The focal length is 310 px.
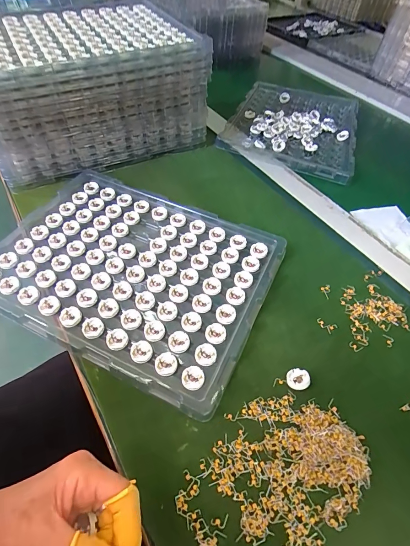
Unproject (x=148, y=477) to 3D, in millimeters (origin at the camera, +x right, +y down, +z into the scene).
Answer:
(-50, 182, 276)

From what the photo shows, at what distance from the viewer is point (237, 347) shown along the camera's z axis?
0.334 metres

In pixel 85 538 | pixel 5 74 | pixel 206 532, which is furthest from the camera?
pixel 5 74

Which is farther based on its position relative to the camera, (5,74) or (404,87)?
(404,87)

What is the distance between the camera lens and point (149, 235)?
1.425ft

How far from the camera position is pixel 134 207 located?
0.466m

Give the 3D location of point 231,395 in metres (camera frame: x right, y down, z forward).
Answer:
(0.027, 0.125, 0.315)

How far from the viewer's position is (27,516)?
0.198 metres

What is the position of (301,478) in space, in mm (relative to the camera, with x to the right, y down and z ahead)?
(85, 181, 273)

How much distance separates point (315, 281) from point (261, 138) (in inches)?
13.69

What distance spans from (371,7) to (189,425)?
5.488ft

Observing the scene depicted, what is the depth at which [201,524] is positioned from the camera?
25.3 cm

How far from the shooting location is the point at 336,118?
695mm

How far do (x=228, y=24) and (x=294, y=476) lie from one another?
3.359ft

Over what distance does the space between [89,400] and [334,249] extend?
1.204ft

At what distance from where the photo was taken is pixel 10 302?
0.365 metres

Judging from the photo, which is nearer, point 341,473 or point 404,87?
point 341,473

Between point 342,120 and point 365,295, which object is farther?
point 342,120

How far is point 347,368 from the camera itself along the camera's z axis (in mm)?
338

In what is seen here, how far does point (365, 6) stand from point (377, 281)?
1389 mm

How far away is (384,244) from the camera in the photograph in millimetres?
456

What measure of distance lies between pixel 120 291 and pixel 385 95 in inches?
36.37

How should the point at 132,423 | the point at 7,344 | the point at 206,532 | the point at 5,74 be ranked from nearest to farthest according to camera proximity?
the point at 206,532, the point at 132,423, the point at 5,74, the point at 7,344
